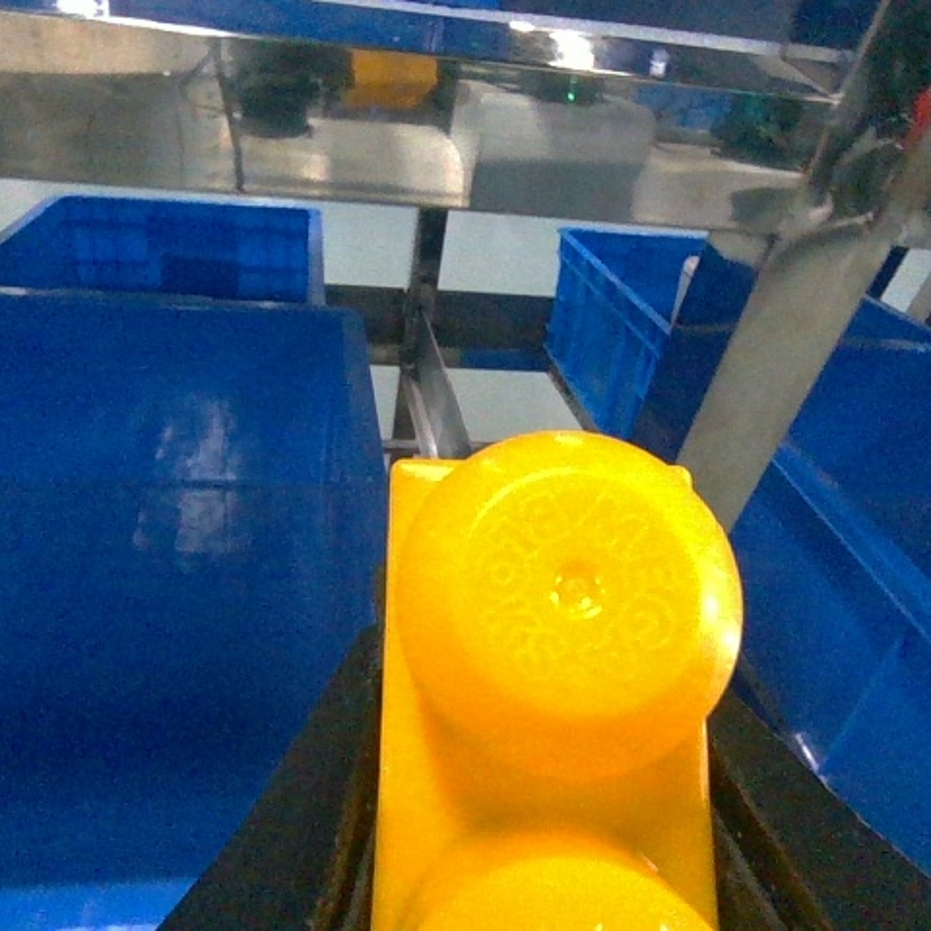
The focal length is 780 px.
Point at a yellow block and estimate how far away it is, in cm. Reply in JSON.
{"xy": [549, 658], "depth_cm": 6.2}
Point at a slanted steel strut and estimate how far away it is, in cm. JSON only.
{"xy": [794, 311], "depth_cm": 23.9}
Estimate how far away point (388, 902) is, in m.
0.07
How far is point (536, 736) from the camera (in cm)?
6.4
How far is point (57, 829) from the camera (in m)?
0.42
